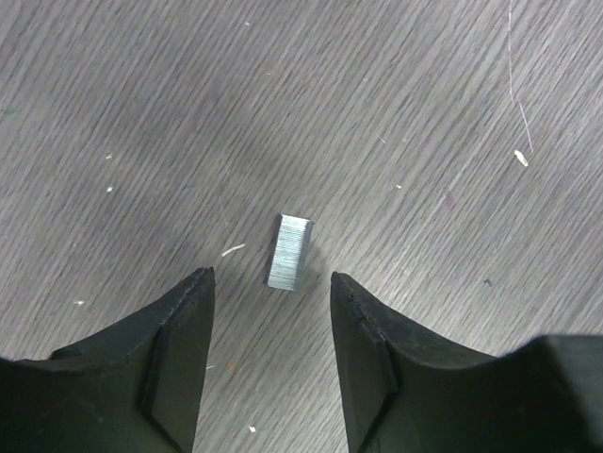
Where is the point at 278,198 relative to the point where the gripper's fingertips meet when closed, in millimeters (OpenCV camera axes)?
(2, -29, 8)

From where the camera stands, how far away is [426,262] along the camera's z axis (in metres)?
0.172

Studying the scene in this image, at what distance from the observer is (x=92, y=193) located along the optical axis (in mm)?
145

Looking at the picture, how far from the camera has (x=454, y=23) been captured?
0.160 m

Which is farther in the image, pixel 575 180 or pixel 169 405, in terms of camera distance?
pixel 575 180

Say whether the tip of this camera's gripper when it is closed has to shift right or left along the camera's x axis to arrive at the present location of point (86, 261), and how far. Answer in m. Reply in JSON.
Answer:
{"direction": "left", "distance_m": 0.069}

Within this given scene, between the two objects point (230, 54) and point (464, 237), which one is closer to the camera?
point (230, 54)

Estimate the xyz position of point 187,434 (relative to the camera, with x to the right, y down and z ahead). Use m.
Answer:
(-0.029, 0.053, 0.101)

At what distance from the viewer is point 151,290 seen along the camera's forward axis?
153mm

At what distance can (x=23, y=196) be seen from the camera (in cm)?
14.0

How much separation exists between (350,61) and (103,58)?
0.090 m

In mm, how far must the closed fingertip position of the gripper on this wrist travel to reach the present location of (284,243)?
16

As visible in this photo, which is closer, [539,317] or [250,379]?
[250,379]

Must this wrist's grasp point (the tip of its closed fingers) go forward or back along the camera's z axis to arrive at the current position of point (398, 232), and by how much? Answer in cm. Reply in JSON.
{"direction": "forward", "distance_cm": 1.9}

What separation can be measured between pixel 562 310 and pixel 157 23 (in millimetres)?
205

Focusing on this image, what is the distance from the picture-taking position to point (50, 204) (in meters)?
0.142

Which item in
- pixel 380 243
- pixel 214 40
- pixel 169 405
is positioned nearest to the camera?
pixel 169 405

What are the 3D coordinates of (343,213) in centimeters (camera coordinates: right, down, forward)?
(1.6, -0.5, 16.3)

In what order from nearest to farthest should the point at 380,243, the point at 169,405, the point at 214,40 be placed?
the point at 169,405, the point at 214,40, the point at 380,243

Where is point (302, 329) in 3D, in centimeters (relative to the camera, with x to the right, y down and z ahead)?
(0.0, 4.2, 16.6)

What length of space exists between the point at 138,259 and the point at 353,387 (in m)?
0.094

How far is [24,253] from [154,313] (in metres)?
0.082

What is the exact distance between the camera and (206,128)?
149 millimetres

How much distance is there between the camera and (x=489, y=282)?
178mm

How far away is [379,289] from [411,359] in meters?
0.106

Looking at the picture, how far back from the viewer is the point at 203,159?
0.150m

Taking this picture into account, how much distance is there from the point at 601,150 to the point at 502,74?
56 millimetres
